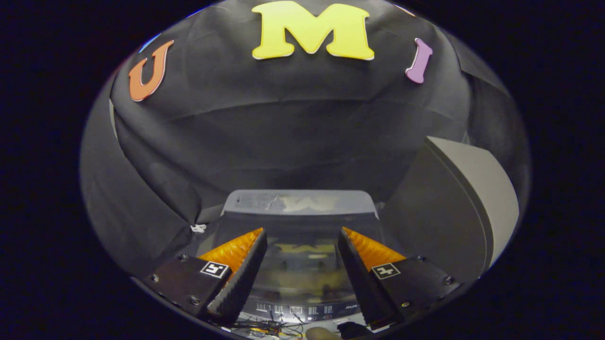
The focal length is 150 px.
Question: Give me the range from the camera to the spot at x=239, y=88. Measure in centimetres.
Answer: 34.4 centimetres.

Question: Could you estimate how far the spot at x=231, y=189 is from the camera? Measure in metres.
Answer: 0.707 metres.

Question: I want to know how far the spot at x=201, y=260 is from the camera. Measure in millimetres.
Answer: 67 millimetres.

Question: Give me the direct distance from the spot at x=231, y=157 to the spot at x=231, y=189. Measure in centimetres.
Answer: 23.9 centimetres.

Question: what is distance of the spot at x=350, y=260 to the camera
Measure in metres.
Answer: 0.104 metres.

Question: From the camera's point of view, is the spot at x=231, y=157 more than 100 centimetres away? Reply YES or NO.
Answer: NO.

